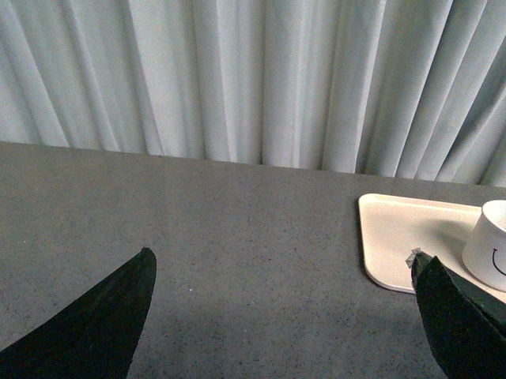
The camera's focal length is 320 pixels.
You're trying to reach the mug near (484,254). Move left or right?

Right.

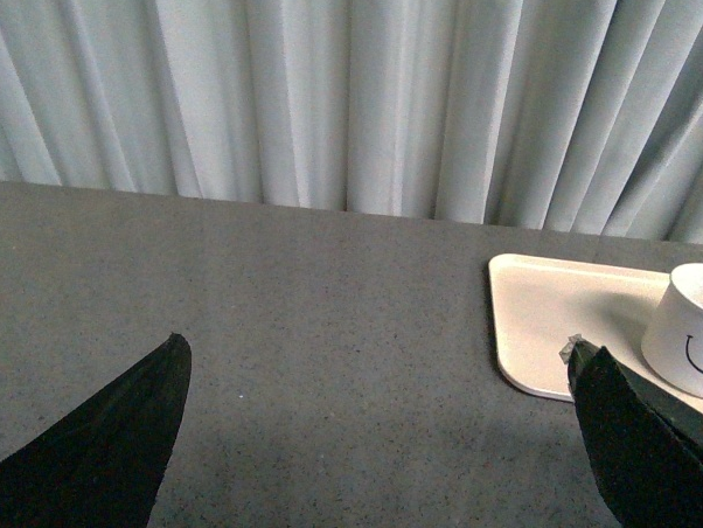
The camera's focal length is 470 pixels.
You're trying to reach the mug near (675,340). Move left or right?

Right.

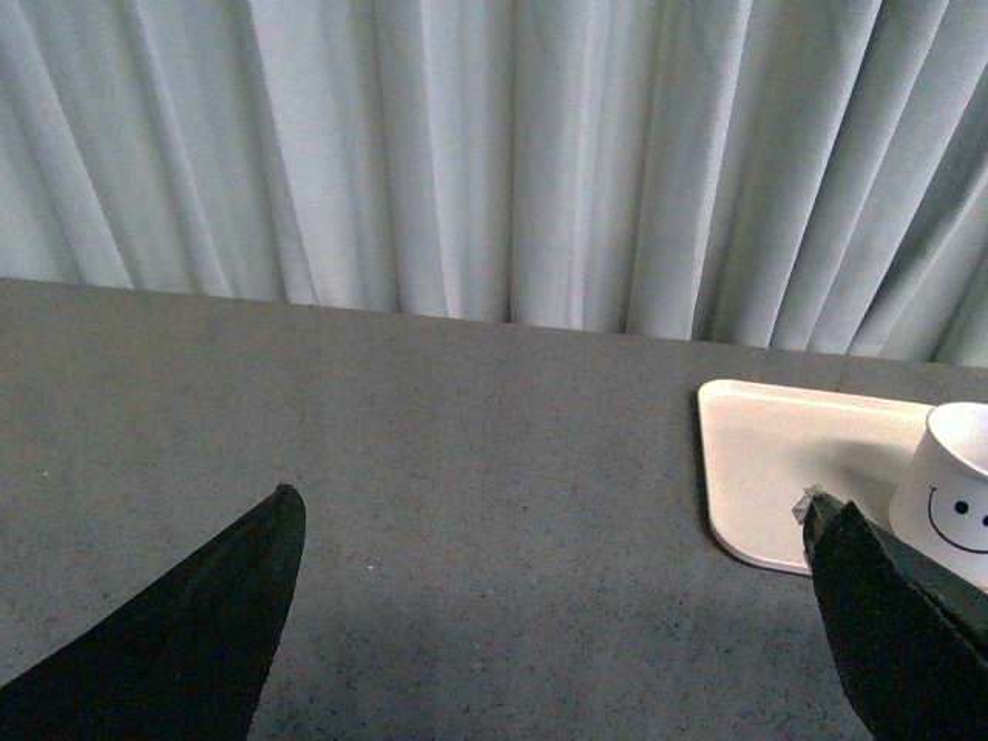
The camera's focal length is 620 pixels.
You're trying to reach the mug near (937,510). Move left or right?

Right.

